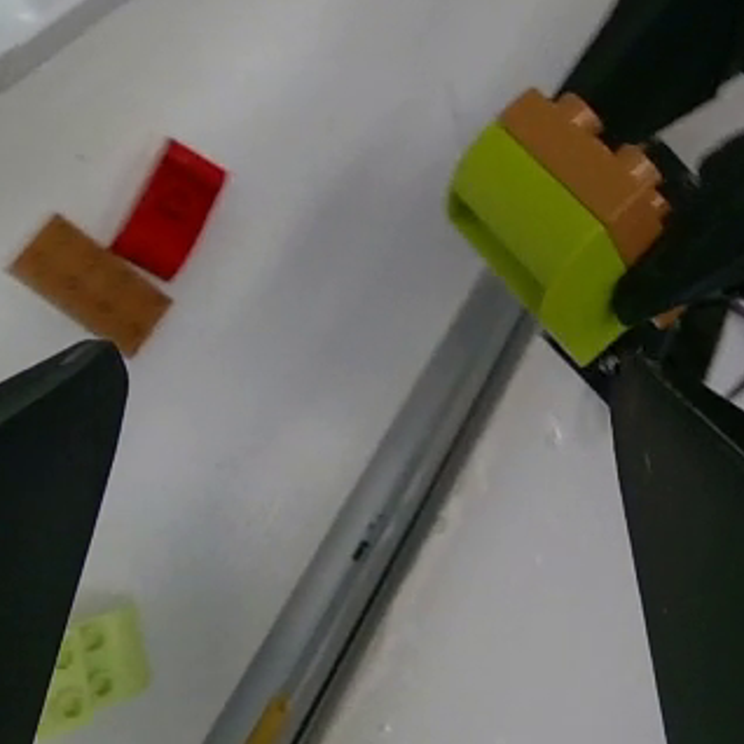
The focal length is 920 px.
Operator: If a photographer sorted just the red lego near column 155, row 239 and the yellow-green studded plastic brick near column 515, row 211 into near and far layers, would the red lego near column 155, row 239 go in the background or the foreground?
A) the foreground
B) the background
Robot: B
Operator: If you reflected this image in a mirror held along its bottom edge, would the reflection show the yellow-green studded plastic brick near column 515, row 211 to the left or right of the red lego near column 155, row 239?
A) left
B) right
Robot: B
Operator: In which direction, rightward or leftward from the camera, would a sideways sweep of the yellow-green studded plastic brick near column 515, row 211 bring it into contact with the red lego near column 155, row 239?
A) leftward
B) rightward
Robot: A
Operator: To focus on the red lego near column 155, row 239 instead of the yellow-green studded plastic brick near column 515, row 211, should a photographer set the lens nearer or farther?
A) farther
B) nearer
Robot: A
